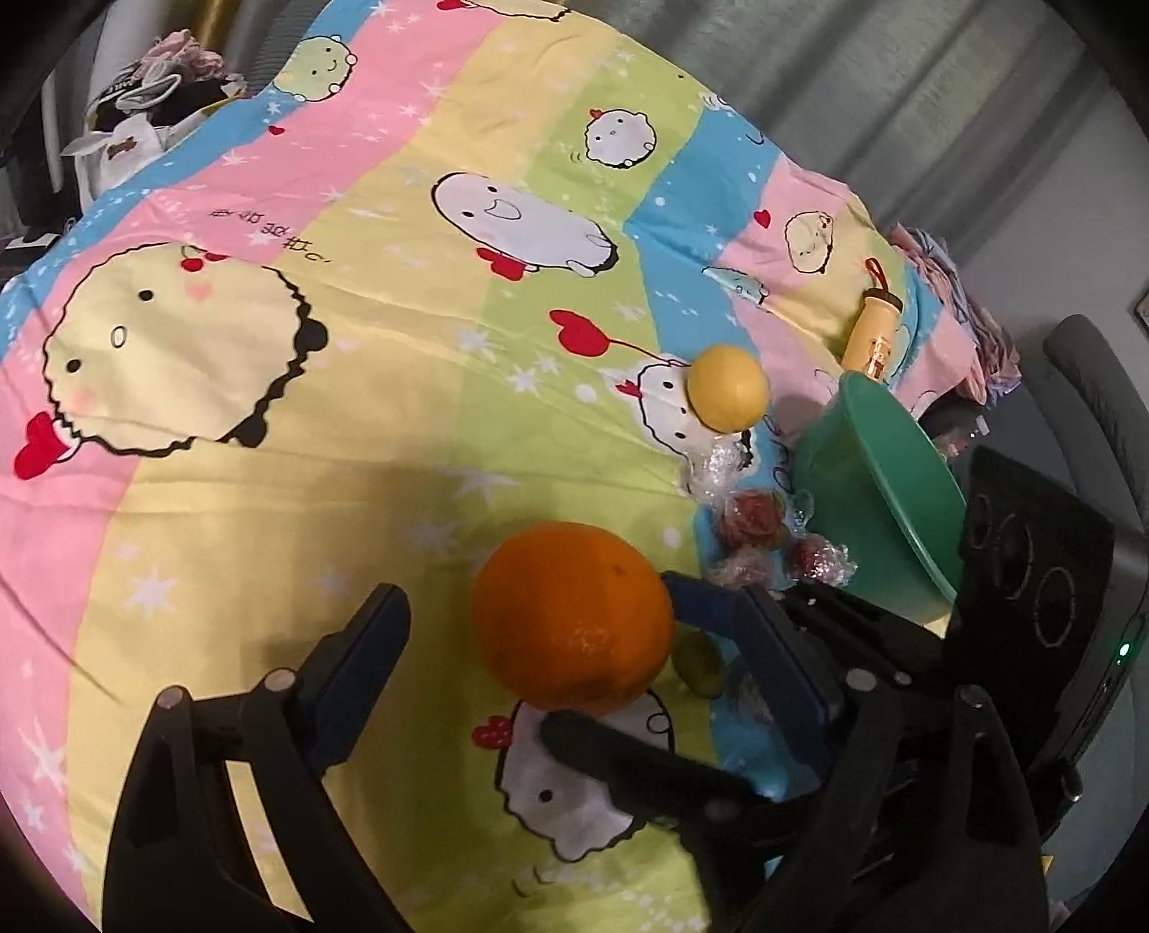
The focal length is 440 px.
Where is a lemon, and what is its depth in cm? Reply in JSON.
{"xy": [726, 388], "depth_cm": 25.3}
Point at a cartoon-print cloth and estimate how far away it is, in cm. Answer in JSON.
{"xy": [360, 446], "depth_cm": 15.4}
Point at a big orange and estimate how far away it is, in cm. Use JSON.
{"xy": [575, 618], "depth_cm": 11.3}
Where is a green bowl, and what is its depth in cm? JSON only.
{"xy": [884, 503], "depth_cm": 20.1}
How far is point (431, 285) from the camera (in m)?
0.22
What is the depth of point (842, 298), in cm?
51.4
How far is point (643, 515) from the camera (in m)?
0.20
